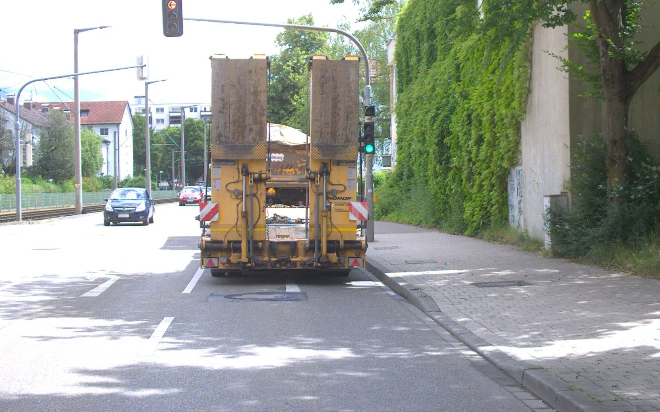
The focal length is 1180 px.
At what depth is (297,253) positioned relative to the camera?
1774 cm

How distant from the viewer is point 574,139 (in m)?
21.2

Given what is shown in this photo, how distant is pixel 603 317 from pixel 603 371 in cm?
359

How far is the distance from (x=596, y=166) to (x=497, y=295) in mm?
5670

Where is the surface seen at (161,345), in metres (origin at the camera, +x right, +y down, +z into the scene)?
(-1.62, 1.39, 11.44)

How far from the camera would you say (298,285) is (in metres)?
18.5

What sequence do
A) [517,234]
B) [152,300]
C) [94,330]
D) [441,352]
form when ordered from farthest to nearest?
[517,234], [152,300], [94,330], [441,352]

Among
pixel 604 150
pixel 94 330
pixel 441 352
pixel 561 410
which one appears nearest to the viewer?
pixel 561 410

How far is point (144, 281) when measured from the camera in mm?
19021

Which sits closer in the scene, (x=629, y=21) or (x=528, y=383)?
(x=528, y=383)

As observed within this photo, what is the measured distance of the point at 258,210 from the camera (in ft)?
57.1

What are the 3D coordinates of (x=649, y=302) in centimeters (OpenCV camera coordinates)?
(374, 117, 1371)

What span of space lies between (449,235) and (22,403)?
2361 centimetres

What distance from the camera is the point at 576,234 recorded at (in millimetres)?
19998

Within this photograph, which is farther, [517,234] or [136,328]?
[517,234]

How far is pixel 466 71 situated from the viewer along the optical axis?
3302 cm

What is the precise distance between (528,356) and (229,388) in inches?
116

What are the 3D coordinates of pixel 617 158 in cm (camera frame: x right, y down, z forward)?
(484, -72, 1968)

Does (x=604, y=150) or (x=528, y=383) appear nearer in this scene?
(x=528, y=383)

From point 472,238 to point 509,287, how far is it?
13535 millimetres

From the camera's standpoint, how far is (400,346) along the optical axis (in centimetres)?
1152

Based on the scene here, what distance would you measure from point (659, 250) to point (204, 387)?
10.7 metres

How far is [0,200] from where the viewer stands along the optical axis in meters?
69.9
